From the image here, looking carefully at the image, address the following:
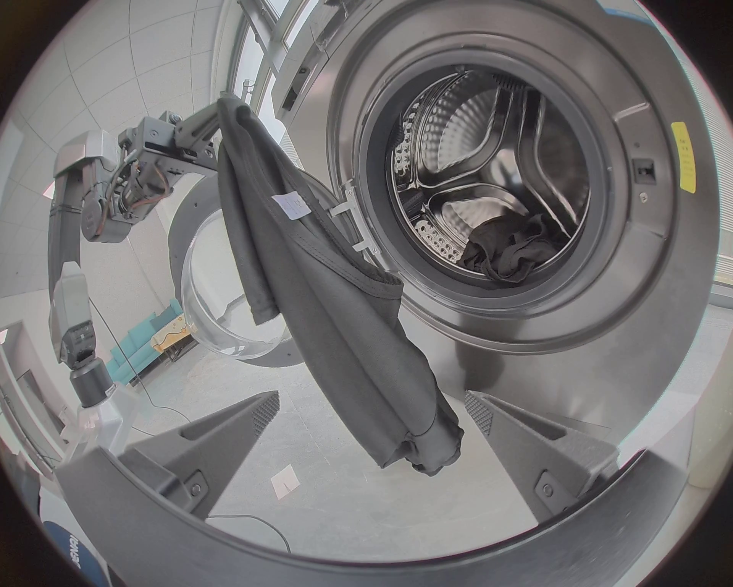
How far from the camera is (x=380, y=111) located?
194mm

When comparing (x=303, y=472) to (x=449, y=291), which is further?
(x=303, y=472)

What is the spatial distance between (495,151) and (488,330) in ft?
1.209

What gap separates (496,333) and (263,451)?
0.656 m

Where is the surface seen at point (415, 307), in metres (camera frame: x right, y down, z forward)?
(0.091, 0.026, 0.373)

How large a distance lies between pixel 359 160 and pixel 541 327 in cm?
34.6

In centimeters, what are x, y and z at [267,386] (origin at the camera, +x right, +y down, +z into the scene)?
(-40.3, 37.4, 70.3)

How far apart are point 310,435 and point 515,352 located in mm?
514

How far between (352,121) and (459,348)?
0.414 metres

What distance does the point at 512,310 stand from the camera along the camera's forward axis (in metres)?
0.220

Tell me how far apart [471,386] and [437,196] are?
487 millimetres

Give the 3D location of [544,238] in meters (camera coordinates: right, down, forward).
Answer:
(0.257, -0.080, 0.223)

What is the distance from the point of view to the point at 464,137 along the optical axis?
1.171ft

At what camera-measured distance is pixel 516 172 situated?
1.017 feet

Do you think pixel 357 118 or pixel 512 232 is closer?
pixel 357 118

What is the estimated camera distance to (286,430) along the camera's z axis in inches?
19.22

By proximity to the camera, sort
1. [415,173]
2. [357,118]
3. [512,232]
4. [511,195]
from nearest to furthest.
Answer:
[357,118]
[512,232]
[511,195]
[415,173]

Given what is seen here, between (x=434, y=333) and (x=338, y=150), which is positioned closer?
(x=338, y=150)

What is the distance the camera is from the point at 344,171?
313 mm

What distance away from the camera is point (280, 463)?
0.391 m

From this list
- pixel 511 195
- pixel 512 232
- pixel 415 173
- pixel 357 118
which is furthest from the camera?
pixel 415 173

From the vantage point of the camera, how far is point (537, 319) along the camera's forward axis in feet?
0.672

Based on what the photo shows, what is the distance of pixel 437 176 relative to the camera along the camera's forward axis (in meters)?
0.473
